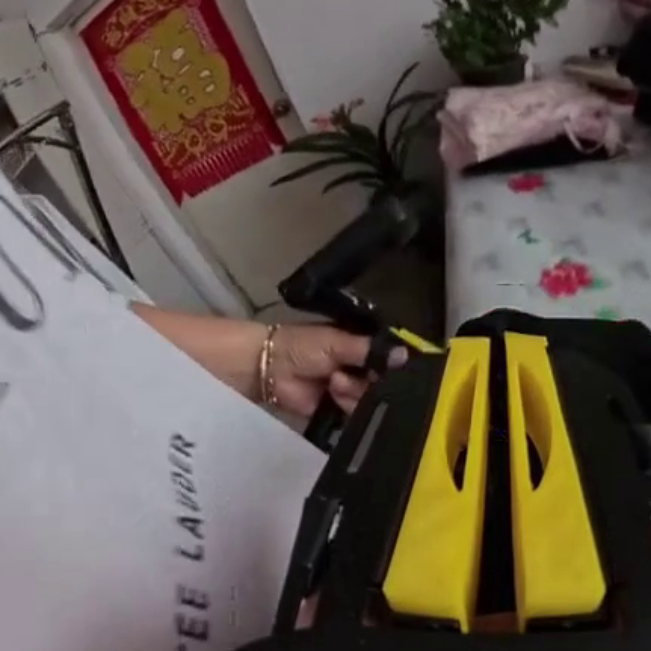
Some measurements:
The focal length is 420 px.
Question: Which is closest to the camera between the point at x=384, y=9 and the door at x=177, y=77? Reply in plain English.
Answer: The point at x=384, y=9 is nearer the lens.

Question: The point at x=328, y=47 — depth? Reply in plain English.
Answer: Its depth is about 1.249 m.

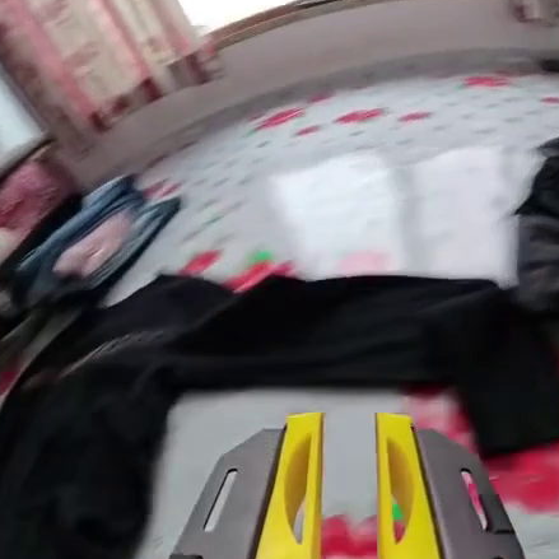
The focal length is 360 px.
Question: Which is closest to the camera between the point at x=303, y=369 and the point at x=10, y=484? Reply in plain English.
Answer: The point at x=303, y=369 is nearer the lens.

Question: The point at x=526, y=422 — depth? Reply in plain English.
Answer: Its depth is about 0.227 m.

